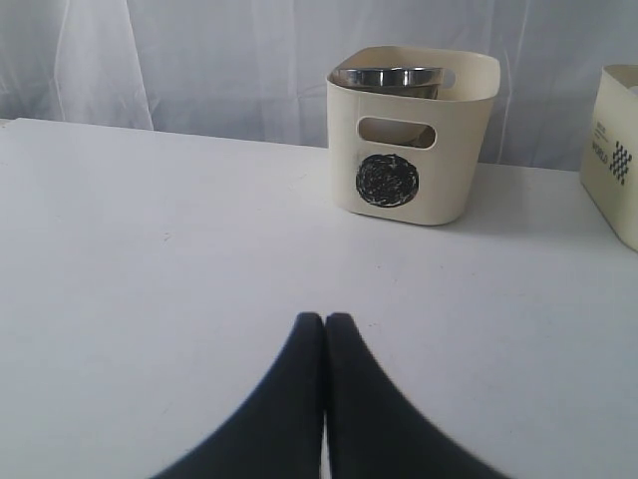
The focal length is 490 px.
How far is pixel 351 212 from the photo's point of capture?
61.8 cm

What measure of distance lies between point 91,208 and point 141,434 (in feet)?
1.201

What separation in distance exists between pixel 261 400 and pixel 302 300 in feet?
1.248

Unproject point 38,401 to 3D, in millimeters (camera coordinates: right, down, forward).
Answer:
(-193, 128, 344)

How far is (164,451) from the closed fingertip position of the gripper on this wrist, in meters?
0.243

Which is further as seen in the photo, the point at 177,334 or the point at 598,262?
the point at 598,262

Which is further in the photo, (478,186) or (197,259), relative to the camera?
(478,186)

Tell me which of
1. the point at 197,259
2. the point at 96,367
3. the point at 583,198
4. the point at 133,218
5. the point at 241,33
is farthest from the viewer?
the point at 241,33

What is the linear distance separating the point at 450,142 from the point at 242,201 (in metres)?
0.269

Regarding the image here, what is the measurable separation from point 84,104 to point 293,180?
51.0cm

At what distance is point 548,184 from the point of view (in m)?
0.707

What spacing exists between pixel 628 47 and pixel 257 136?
0.592 meters

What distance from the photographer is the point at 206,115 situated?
897 mm

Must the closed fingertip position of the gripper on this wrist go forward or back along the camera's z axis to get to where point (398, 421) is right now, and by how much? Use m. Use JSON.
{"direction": "back", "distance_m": 0.046}

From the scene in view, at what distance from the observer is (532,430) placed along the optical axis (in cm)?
33.8

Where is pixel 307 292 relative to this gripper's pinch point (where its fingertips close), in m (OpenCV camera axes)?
(-0.011, 0.040, 0.348)

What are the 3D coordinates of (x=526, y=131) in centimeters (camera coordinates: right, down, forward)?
(33.3, -13.7, 78.5)

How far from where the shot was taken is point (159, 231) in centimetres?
56.3

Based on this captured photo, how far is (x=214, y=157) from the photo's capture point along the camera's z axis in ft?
2.532

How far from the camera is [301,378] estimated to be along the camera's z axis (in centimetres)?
8.6

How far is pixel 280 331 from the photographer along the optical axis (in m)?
0.415

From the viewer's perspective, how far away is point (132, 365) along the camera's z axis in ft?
1.236

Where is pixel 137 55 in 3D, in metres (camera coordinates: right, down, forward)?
(-0.316, -0.284, 0.869)

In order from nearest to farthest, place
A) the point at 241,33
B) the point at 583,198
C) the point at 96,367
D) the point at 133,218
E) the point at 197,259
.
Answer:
the point at 96,367
the point at 197,259
the point at 133,218
the point at 583,198
the point at 241,33

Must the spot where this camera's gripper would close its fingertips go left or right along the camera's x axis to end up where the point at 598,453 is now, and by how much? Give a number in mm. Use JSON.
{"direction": "right", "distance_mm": 184}

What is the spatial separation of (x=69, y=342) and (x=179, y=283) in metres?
0.108

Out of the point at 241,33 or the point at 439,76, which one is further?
the point at 241,33
